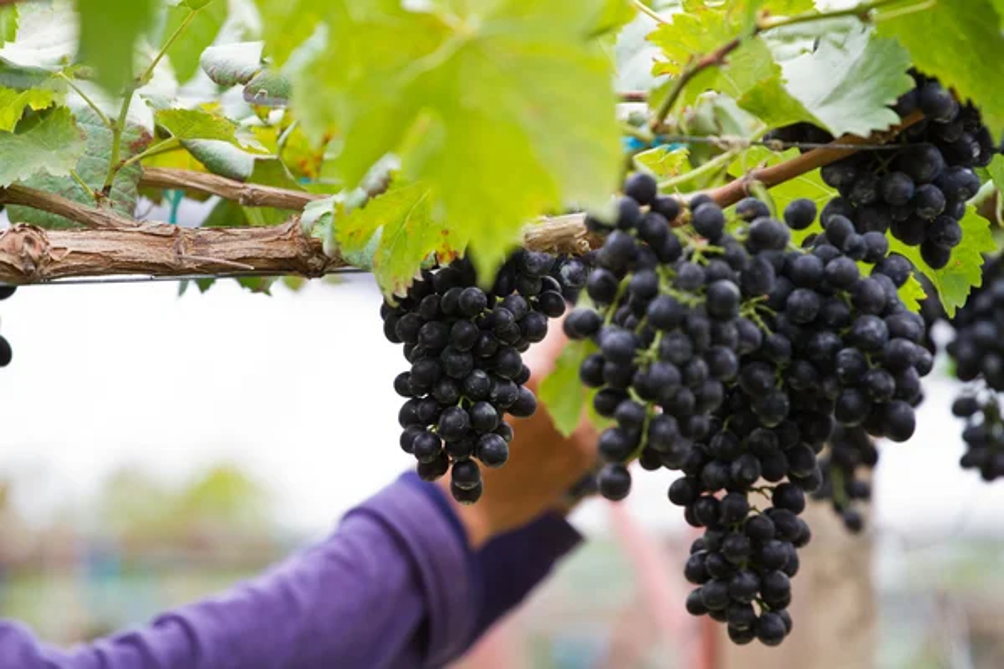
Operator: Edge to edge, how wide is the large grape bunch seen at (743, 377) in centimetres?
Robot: 19.3cm
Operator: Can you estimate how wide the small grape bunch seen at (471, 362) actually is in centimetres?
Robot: 9.6cm
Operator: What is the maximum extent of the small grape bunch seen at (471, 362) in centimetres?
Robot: 15.5cm
